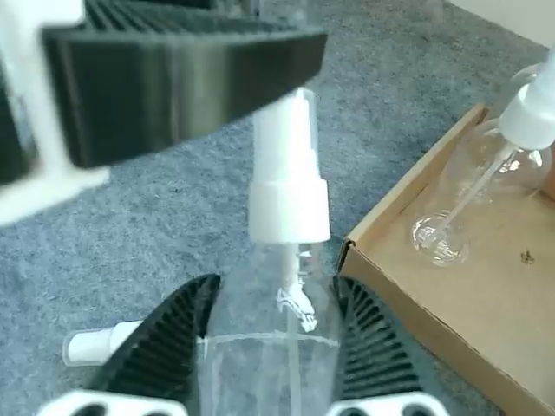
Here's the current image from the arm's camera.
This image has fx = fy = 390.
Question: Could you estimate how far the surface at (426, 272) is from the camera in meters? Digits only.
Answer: 0.236

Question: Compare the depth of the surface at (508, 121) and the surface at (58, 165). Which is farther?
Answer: surface at (508, 121)

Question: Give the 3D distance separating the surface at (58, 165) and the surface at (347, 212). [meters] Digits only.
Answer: 0.209

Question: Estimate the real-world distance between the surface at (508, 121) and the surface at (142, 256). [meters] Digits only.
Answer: 0.202

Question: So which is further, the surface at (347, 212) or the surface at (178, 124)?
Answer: surface at (347, 212)

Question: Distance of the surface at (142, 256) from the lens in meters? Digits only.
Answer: 0.234

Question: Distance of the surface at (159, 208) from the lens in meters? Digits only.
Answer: 0.253

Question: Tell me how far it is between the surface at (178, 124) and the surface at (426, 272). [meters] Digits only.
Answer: 0.203

